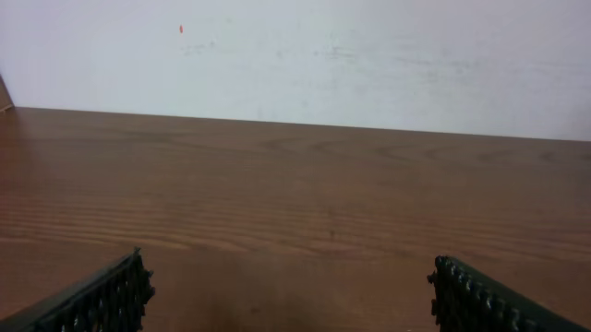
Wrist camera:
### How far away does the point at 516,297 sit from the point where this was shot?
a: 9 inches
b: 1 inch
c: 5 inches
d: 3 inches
d

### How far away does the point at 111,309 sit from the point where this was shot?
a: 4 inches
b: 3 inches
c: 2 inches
b

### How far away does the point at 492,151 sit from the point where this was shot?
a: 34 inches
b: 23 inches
b

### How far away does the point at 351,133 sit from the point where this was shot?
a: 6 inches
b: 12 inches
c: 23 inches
c

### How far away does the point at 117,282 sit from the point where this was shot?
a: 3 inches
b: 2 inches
a

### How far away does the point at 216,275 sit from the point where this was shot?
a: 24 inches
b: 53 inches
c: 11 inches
c

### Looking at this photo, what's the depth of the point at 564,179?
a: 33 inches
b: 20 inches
b

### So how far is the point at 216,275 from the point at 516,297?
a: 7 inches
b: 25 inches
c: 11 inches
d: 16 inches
c

